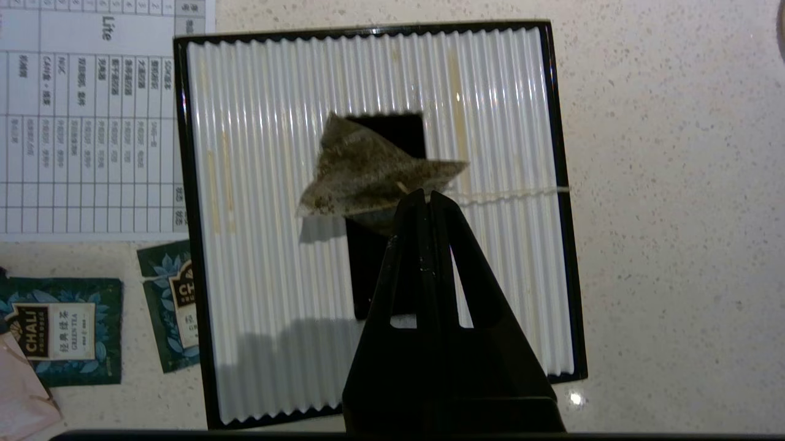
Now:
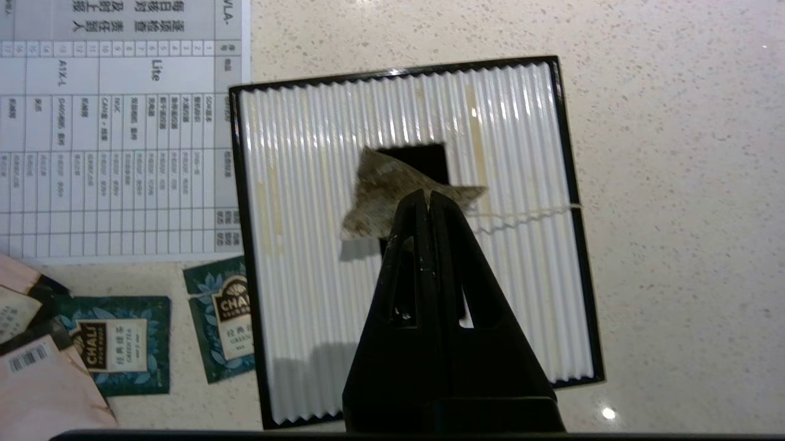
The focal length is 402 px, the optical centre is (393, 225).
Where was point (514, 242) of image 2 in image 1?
[494, 223]
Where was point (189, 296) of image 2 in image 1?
[143, 279]
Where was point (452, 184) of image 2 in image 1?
[429, 158]
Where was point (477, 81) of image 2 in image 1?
[460, 46]
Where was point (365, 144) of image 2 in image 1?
[332, 111]
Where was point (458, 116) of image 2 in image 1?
[438, 83]
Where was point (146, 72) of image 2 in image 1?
[95, 30]
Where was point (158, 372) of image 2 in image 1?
[108, 360]
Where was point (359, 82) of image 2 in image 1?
[327, 39]
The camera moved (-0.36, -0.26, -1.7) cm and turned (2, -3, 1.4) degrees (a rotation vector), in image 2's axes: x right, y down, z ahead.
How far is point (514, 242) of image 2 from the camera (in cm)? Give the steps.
Same point in image 1: (494, 223)
Lens distortion: small
Corrected for the turn = (494, 223) rotated by (-2, 3, -1.4) degrees = (517, 234)
Shift in y = 234 - 242 = -8 px, too small to triangulate
Depth: about 16.0 cm
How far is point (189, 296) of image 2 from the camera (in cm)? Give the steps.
Same point in image 1: (143, 279)
Lens distortion: small
Corrected for the turn = (143, 279) rotated by (-2, 3, -1.4) degrees = (172, 297)
Shift in x = 172 - 189 = -17 px
Pixels from centre = 172 - 393 = -221 px
Depth = (focal length * move right - pixels from centre * move ahead) / shift = (402 * (-0.36) - (-221) * (-1.7)) / (-17) = (-144.72 - 375.7) / (-17) = -520.42 / (-17) = 30.6 cm
